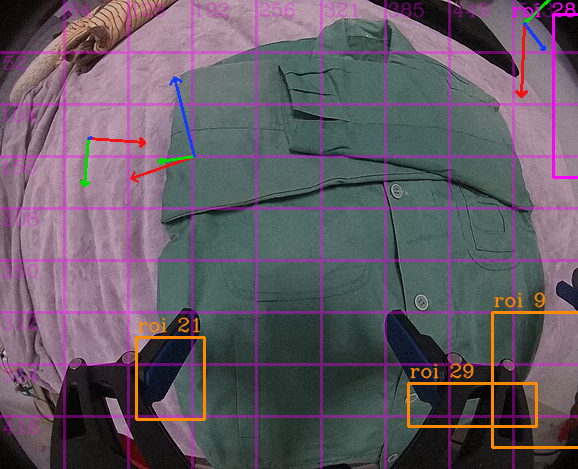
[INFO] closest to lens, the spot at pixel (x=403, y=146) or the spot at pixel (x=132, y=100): the spot at pixel (x=403, y=146)
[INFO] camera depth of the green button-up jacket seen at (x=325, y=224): 19.8 centimetres
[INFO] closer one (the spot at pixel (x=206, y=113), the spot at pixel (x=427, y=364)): the spot at pixel (x=427, y=364)
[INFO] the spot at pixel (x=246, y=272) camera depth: 18.8 centimetres
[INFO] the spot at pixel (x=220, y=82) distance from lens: 23.8 centimetres
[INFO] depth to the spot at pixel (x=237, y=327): 17.6 centimetres
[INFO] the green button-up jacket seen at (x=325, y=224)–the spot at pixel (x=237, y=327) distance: 11.8 centimetres
